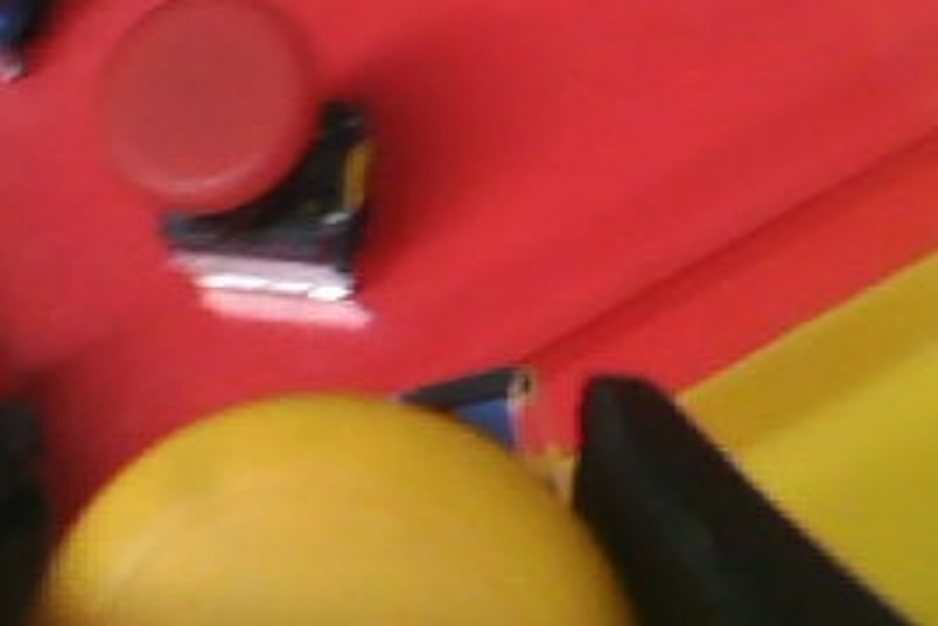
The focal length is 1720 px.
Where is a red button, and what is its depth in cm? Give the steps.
Location: (211, 82)
Edges: (108, 116), (312, 87)
Size in pixels = √((312 - 108)² + (116 - 87)²) = 206 px
True size ≈ 3.4 cm
Depth = focal length · true size / size in pixels = 1720 · 3.4 / 206 = 28.4 cm
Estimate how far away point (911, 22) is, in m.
0.345
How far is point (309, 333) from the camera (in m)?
0.341
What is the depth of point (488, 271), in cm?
34.1
